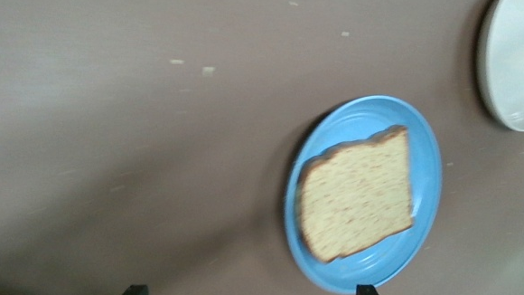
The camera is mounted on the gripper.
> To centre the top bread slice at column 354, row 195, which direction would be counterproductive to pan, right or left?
left
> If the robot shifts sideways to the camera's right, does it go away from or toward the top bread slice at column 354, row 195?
toward
